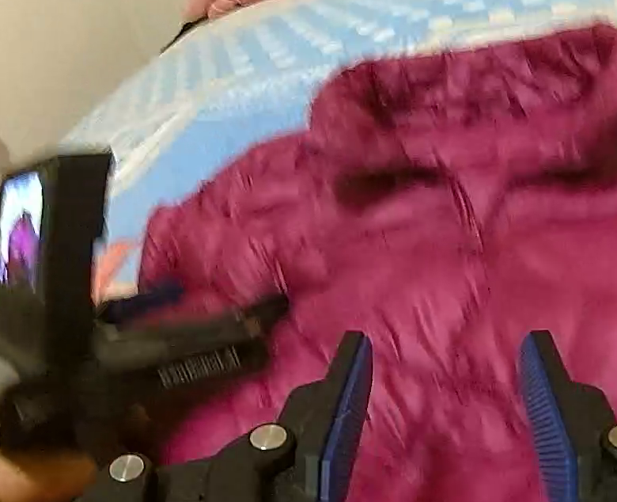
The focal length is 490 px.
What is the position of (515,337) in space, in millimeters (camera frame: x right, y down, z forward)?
(79, 35, 175)

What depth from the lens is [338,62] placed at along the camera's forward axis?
0.55 metres

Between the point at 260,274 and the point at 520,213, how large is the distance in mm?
143

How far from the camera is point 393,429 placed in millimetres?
170

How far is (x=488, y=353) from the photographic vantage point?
0.18 meters

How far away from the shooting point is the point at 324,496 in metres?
0.07

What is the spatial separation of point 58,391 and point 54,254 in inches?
2.00

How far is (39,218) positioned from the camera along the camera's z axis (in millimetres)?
170

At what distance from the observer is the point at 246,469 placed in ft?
0.23

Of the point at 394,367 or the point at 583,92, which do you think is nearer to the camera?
the point at 394,367

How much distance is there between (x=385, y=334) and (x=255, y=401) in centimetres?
6.4

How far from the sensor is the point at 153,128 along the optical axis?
0.67 metres

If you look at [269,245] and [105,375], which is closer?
[105,375]

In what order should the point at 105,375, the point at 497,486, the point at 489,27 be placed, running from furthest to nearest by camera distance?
the point at 489,27 → the point at 105,375 → the point at 497,486

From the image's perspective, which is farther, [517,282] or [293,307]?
[293,307]

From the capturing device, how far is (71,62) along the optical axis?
1872mm

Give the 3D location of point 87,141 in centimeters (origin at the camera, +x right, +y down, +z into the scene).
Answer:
(-43.0, -19.1, 84.1)

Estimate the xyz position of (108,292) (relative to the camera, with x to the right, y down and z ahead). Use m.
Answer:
(-0.169, 0.036, 0.383)

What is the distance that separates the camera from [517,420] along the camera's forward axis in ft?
0.50

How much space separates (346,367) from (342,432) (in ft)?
0.06

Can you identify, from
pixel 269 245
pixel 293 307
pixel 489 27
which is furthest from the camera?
pixel 489 27

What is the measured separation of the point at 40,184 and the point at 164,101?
0.65 meters

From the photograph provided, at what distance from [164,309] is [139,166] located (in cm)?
33.4
